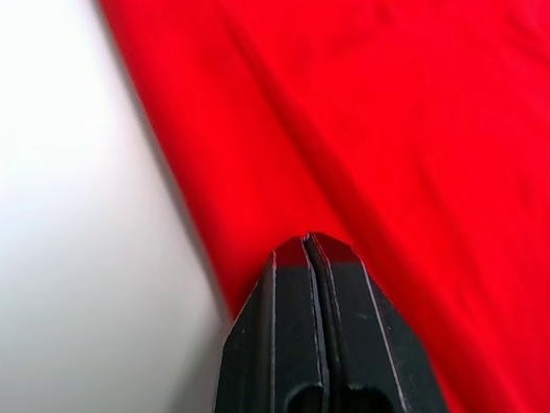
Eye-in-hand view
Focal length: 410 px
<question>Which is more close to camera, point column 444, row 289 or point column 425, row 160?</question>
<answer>point column 444, row 289</answer>
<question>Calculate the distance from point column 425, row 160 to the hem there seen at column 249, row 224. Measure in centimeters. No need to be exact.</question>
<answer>6</answer>
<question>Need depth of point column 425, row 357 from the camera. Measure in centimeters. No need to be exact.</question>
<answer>6</answer>
